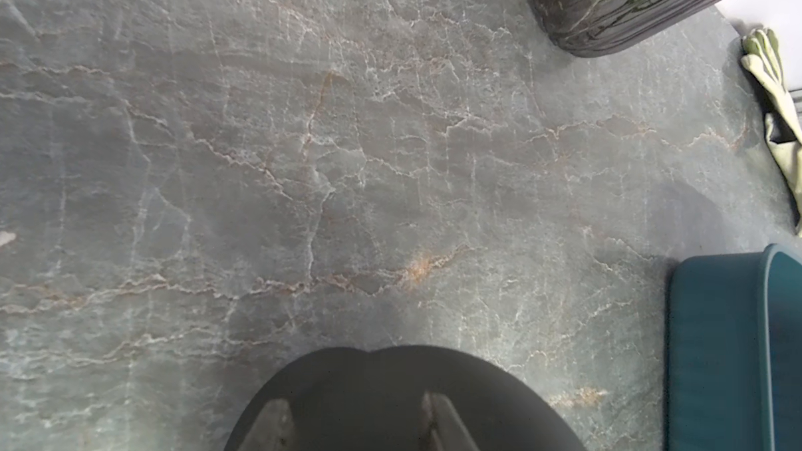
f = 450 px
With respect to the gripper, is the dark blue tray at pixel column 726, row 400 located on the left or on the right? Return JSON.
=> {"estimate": "right"}
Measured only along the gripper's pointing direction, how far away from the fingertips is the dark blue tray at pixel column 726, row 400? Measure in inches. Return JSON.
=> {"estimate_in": 5.7}
